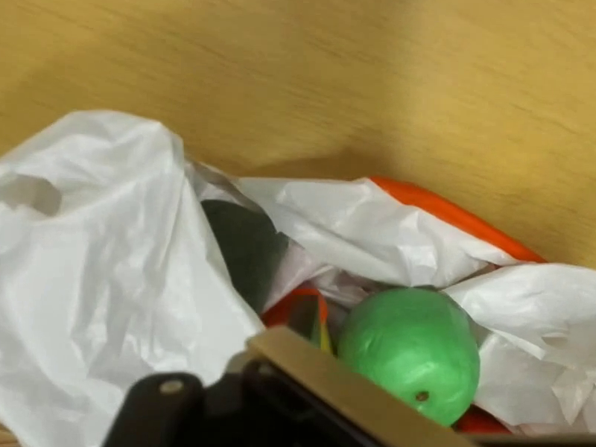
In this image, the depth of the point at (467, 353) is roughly 27.4 cm.
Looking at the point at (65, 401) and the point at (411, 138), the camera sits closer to the point at (65, 401).
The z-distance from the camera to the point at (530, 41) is 30.8 cm.
